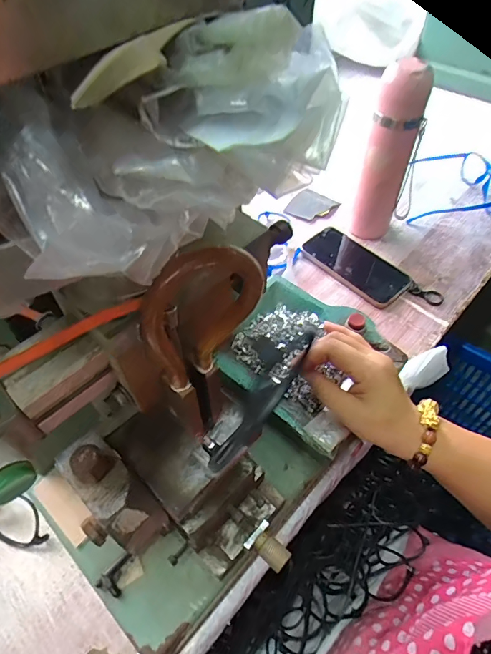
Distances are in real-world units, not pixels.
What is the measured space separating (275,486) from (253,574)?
8.1 cm

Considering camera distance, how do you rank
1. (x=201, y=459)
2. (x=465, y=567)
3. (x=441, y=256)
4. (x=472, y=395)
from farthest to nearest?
(x=472, y=395) → (x=441, y=256) → (x=465, y=567) → (x=201, y=459)

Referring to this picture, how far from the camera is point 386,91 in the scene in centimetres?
51.1

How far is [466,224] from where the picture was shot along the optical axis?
0.681 meters

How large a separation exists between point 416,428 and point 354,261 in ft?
1.042

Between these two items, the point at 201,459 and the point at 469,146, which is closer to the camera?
the point at 201,459

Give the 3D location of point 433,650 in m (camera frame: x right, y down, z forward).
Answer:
(0.110, 0.190, 0.240)

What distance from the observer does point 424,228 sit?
0.674 m

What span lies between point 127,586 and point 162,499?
0.152 m

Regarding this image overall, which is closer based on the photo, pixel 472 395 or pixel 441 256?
pixel 441 256

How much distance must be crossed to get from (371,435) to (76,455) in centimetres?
24.8

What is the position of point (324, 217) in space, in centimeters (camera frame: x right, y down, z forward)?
(13.5, -18.7, 69.7)

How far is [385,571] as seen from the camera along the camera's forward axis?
1.569 ft

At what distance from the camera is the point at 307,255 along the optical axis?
630mm

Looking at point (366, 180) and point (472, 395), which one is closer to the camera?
point (366, 180)

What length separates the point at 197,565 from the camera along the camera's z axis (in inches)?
13.74

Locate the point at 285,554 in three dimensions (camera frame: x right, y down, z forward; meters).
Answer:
(0.032, 0.179, 0.320)

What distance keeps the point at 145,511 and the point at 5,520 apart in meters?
0.267

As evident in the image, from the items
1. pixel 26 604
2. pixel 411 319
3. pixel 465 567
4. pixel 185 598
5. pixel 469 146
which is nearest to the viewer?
pixel 185 598

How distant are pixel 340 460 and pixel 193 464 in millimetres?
229

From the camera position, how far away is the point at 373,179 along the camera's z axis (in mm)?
587

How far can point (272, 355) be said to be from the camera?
1.484ft

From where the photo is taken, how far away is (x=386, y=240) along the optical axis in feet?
2.157
